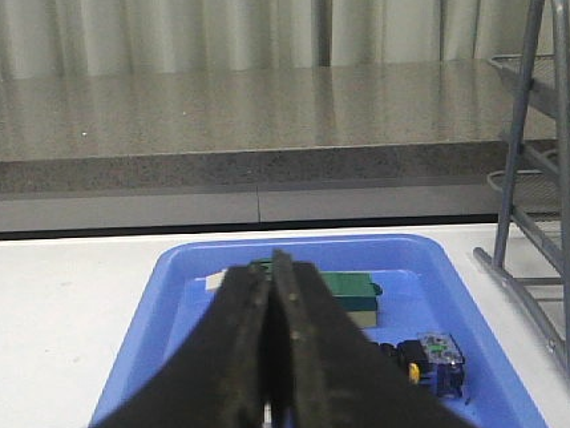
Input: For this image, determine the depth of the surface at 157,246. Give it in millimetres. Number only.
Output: 728
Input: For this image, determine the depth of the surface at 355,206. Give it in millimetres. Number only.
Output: 753
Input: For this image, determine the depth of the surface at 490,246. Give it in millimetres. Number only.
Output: 689
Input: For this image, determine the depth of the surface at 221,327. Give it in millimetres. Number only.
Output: 95
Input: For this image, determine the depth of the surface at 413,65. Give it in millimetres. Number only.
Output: 1189
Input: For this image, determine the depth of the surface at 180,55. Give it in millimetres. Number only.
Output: 1219
